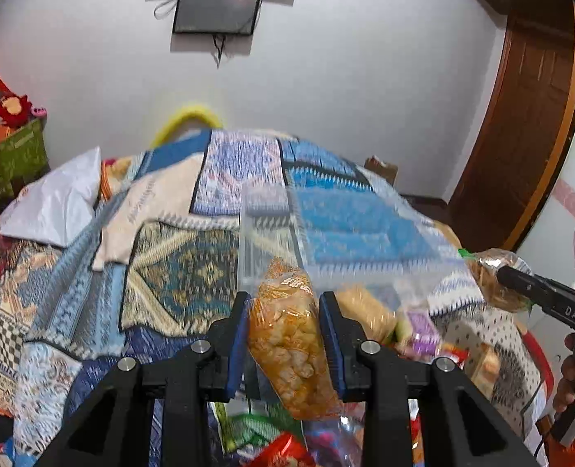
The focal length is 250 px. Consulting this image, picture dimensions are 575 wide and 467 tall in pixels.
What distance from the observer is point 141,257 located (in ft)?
1.011

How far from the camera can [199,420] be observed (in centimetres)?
4.6

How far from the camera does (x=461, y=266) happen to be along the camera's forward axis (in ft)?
1.276

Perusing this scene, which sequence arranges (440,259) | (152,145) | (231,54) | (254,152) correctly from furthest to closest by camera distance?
(152,145) → (231,54) → (254,152) → (440,259)

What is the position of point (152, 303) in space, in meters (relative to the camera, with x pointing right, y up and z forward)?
(-0.156, -0.081, 0.255)

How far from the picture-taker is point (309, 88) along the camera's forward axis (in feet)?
4.002

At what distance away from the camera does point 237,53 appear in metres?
1.012

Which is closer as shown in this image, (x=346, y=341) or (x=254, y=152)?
(x=346, y=341)

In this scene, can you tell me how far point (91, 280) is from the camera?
0.274 metres

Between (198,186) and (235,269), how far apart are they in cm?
17.8

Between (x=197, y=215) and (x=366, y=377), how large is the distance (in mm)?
370

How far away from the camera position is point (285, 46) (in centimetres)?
103.4

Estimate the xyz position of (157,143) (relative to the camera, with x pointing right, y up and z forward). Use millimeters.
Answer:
(-701, 492, 1181)

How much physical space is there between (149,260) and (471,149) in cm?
231.9

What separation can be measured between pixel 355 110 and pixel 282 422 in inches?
60.97

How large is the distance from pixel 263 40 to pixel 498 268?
133.2 centimetres

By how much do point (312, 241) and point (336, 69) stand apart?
123.9cm

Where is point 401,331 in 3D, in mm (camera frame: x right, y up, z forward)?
(109, -93, 210)

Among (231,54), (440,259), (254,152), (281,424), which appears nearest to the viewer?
(281,424)

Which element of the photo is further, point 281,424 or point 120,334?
point 120,334

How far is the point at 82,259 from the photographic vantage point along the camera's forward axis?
0.301 m

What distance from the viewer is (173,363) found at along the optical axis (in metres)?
0.065

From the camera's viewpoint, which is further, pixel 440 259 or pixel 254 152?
pixel 254 152
